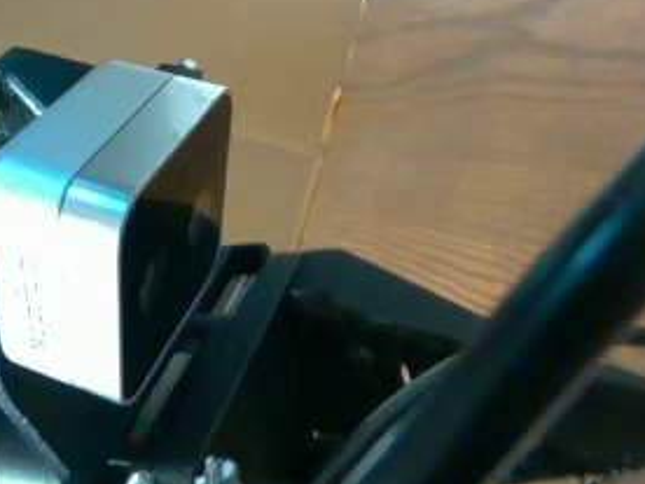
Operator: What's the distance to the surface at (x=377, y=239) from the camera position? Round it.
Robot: 79 cm
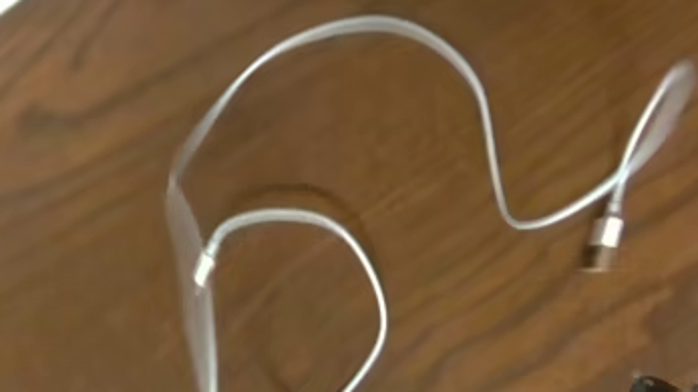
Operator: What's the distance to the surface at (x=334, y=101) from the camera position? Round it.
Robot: 35 cm
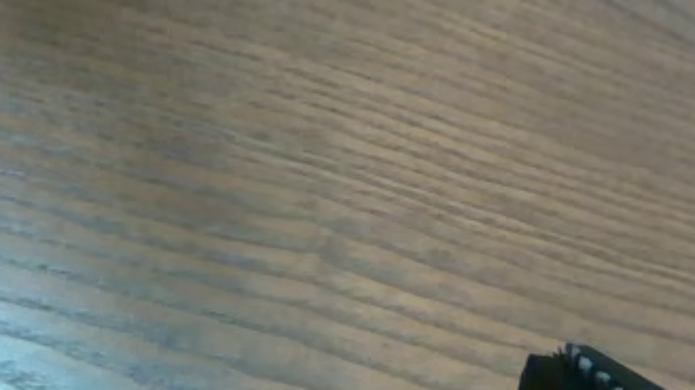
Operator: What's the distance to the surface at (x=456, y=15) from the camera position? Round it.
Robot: 28 cm
